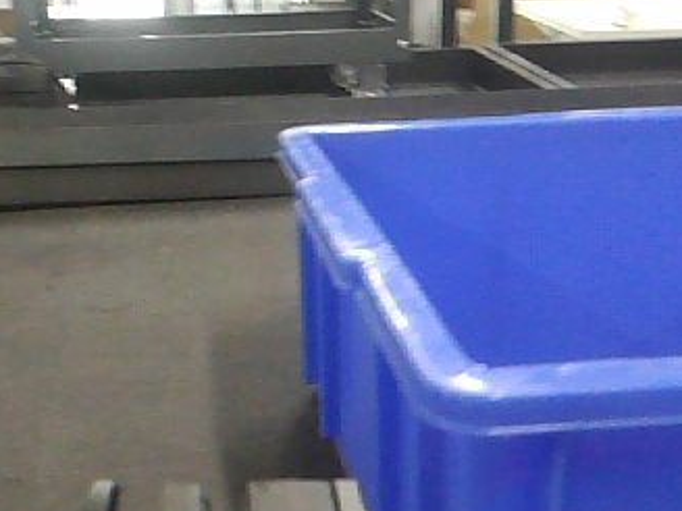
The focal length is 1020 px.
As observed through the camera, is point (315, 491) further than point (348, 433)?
No

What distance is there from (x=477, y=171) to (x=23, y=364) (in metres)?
0.337

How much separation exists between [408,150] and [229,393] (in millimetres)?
195

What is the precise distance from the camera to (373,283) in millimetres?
398

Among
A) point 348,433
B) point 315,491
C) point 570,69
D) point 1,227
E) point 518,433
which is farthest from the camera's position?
point 570,69

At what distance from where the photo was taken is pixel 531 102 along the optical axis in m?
1.250

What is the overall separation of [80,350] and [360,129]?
268 mm

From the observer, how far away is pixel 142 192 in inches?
41.06

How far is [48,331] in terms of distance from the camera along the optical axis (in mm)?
760

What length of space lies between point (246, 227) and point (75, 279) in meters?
0.187

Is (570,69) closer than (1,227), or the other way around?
(1,227)

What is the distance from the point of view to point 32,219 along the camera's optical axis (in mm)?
1000

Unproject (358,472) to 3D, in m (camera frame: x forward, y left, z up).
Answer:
(0.542, -0.009, -0.114)

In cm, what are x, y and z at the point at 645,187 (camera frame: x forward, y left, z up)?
(67.4, -18.7, 4.2)

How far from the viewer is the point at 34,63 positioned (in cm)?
148.5

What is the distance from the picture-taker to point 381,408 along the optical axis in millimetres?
428

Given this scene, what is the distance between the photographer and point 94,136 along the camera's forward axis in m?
1.008

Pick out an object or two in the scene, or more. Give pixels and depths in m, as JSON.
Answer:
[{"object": "large glossy blue plastic bin", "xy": [624, 424], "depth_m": 0.334}]
